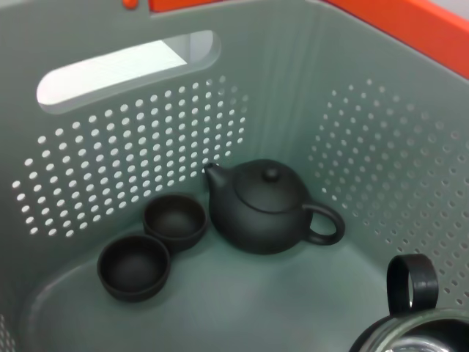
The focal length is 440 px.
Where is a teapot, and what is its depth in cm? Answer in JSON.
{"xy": [262, 208], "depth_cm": 32.7}
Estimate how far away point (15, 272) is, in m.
0.285
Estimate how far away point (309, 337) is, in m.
0.309
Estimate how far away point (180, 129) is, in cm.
31.7
